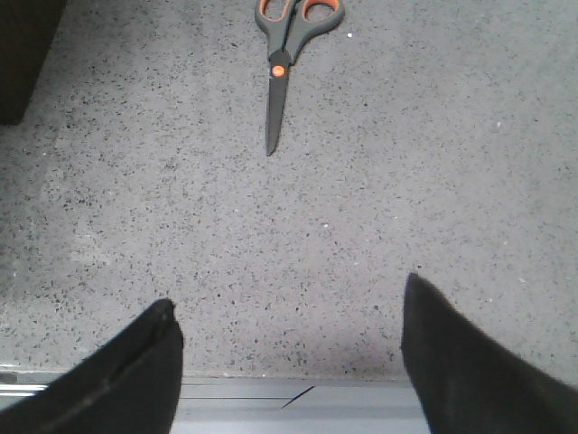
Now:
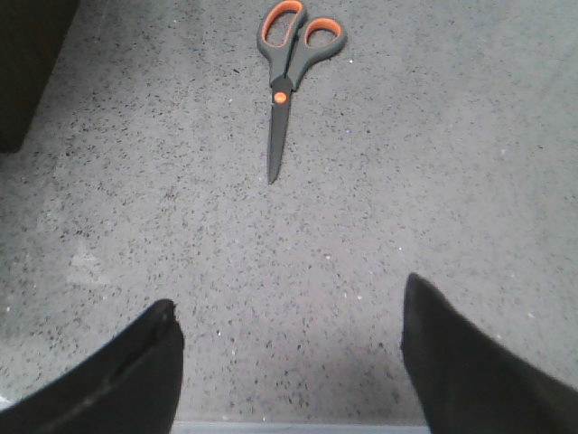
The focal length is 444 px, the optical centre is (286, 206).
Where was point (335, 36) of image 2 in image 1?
[333, 10]
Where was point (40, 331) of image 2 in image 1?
[46, 294]
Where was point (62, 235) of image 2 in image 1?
[65, 204]
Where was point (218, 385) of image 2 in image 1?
[219, 345]
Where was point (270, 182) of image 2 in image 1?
[268, 153]
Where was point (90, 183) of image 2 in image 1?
[91, 154]
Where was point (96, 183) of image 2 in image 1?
[97, 154]
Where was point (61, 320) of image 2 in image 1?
[67, 284]
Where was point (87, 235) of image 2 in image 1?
[89, 204]
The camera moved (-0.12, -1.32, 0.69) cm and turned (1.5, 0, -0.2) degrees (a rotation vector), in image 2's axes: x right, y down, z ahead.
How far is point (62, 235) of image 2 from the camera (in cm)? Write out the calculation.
In image 1: (65, 204)
Lens distortion: small
With the camera's turn undone = (65, 204) rotated by (-1.5, 0, 0.2) degrees = (65, 215)
Parallax in y = 215 - 235 = -20 px
Pixels from centre = 215 - 206 = 9 px
Depth = (focal length * move down - pixels from centre * move ahead) / parallax = (444 * (-1.32) - 9 * 0.69) / (-20) = (-586.08 - 6.21) / (-20) = -592.29 / (-20) = 29.6 cm
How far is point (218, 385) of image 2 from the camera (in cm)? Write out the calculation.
In image 1: (219, 345)
Lens distortion: small
With the camera's turn undone = (219, 345) rotated by (-1.5, 0, 0.2) degrees = (218, 358)
Parallax in y = 358 - 385 = -27 px
Pixels from centre = 358 - 206 = 152 px
Depth = (focal length * move down - pixels from centre * move ahead) / parallax = (444 * (-1.32) - 152 * 0.69) / (-27) = (-586.08 - 104.88) / (-27) = -690.96 / (-27) = 25.6 cm
